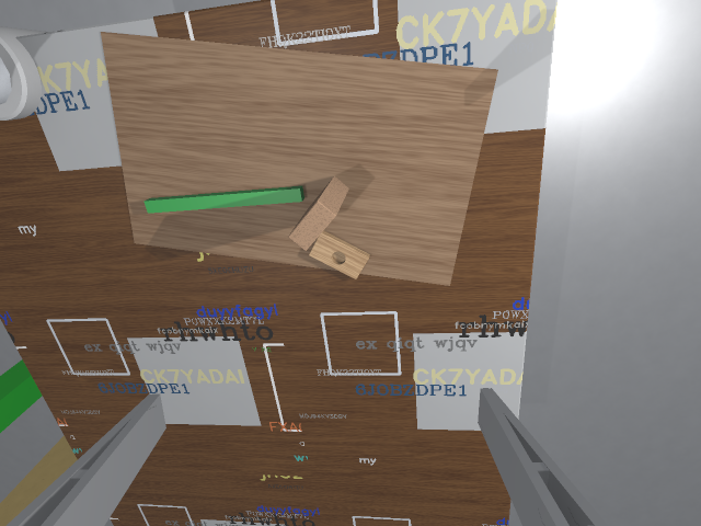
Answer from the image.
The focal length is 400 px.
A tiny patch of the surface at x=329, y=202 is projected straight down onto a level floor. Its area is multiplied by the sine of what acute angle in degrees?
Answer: 1°
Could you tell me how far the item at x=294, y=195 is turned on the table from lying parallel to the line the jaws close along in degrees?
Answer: 5°
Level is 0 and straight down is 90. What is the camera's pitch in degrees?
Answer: 64°
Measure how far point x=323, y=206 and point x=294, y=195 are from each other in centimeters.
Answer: 9 centimeters
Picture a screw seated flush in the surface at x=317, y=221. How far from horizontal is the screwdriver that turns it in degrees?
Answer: 90°
